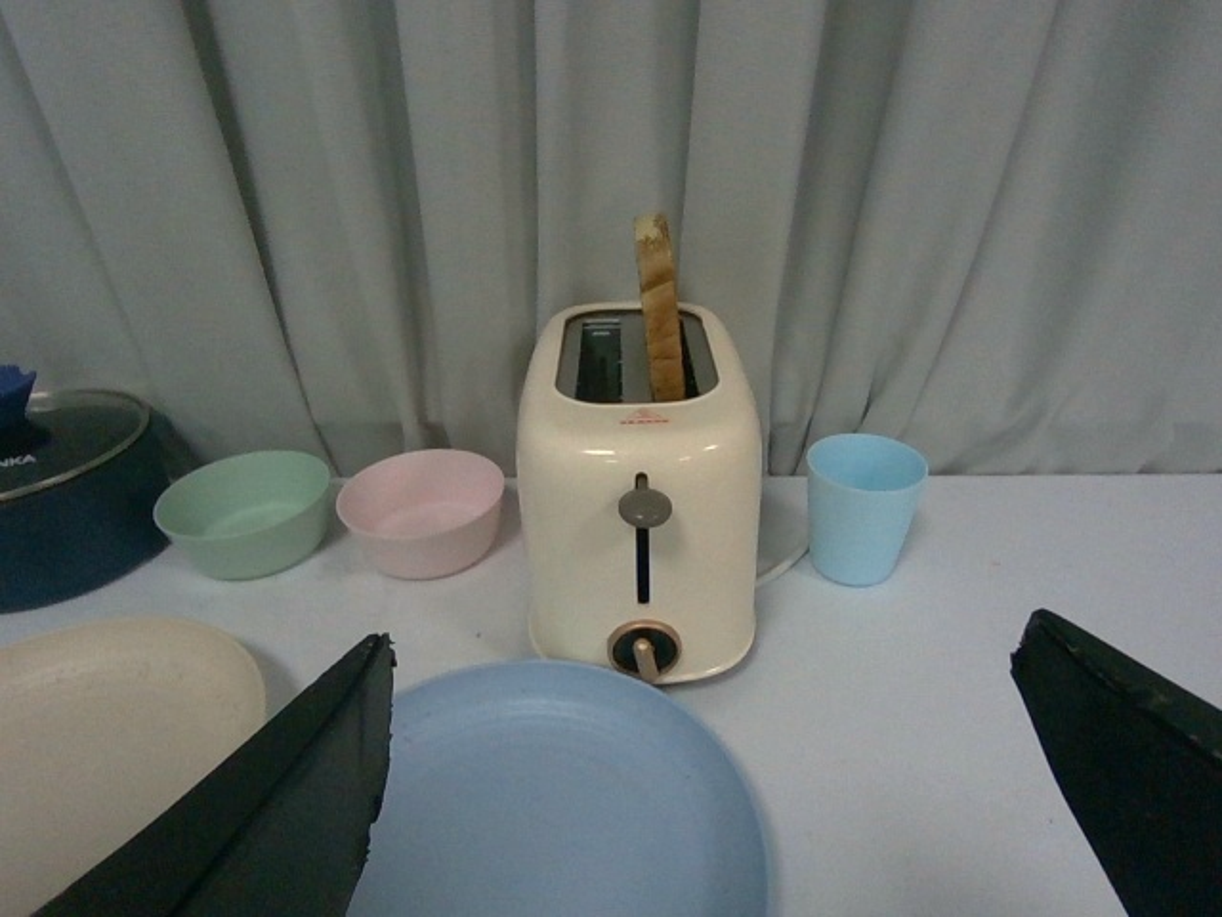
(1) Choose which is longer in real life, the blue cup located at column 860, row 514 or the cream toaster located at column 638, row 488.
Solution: the cream toaster
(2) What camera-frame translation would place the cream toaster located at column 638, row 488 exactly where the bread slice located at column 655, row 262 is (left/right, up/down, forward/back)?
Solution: 1.1 cm to the right, 11.8 cm up and 4.9 cm forward
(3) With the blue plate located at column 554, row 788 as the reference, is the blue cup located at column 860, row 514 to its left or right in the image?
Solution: right
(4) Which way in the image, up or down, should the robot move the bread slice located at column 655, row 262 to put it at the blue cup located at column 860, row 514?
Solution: down
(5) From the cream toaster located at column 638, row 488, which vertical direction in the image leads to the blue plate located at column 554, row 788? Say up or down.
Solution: down
